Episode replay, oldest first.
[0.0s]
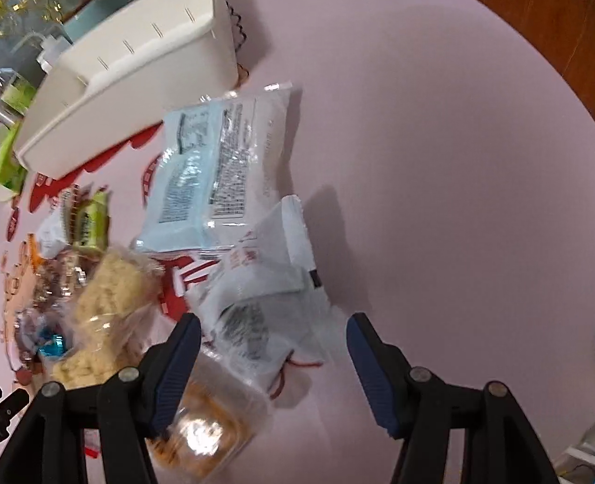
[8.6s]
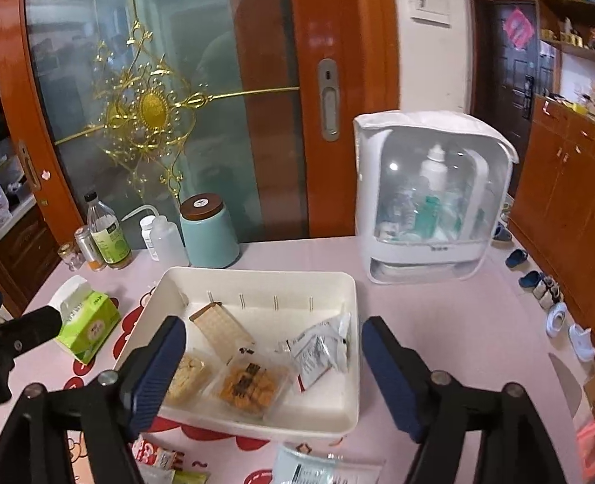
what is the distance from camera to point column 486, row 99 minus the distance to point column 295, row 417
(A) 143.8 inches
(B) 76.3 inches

(B) 76.3 inches

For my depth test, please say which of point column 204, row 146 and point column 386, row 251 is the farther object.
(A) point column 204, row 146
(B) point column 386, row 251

(A) point column 204, row 146

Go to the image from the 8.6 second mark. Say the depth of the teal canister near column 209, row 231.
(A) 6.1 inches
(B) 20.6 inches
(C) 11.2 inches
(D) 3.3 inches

(B) 20.6 inches

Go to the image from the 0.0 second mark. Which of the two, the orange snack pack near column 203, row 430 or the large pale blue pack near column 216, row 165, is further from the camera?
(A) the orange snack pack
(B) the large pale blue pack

(B) the large pale blue pack

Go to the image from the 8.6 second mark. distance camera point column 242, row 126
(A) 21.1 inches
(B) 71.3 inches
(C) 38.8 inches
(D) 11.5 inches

(A) 21.1 inches

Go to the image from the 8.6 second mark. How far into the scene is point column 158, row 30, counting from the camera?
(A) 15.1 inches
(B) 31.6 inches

(A) 15.1 inches

